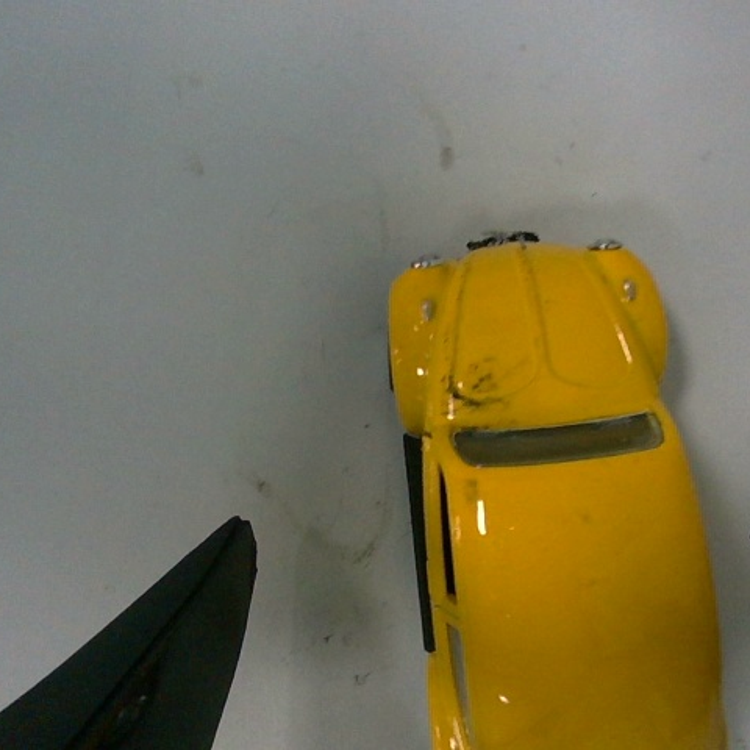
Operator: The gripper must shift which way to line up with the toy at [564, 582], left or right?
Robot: Right.
